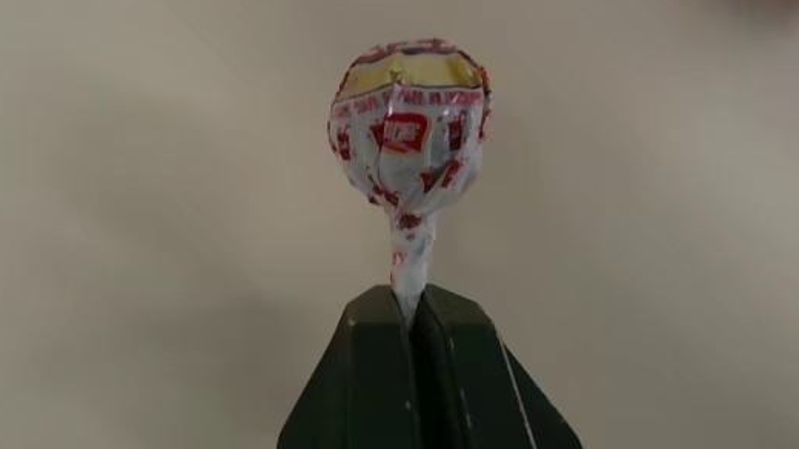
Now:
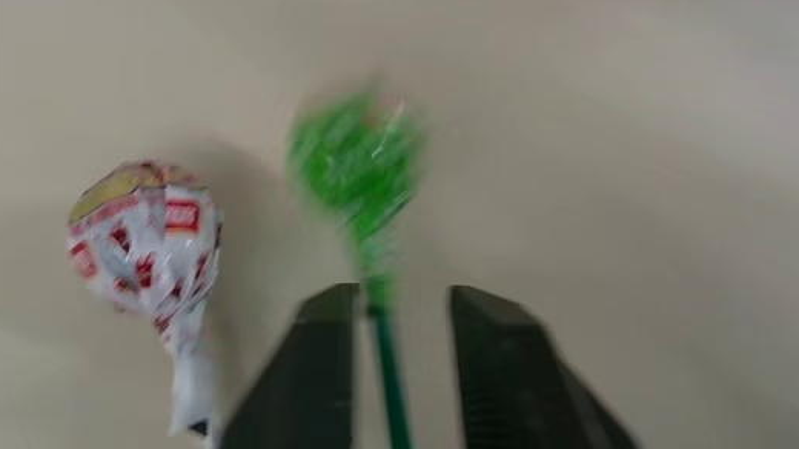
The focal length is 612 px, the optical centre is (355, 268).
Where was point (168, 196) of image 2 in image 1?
moved
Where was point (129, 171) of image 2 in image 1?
moved
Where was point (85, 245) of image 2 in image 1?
moved
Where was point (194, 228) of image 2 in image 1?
moved
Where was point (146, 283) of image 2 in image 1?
moved
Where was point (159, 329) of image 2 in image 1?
moved
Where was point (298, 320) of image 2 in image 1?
on the gripper
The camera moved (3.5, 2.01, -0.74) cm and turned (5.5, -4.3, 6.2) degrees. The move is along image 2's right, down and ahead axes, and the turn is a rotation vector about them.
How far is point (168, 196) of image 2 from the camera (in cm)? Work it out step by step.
In image 1: it moved, so can't triangulate
Depth by eye ≈ 11.5 cm
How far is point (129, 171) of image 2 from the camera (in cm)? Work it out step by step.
In image 1: it moved, so can't triangulate
Depth by eye ≈ 11.8 cm
